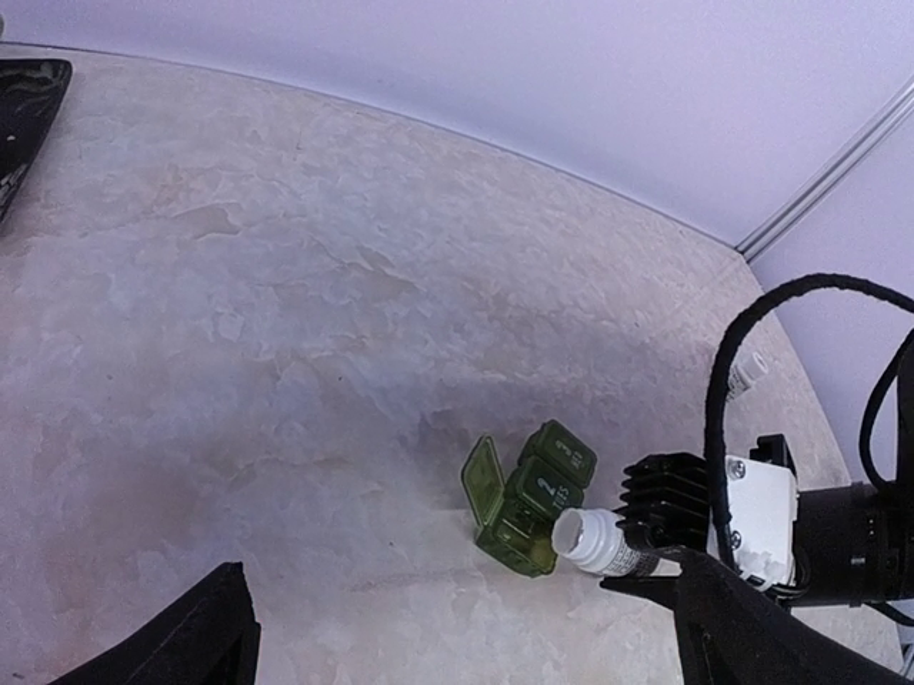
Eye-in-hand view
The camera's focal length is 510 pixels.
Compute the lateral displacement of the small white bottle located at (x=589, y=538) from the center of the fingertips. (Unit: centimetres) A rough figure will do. right 6
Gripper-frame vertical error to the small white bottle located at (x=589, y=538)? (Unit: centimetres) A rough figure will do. down 10
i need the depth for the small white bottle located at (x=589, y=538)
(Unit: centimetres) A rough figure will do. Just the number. 23
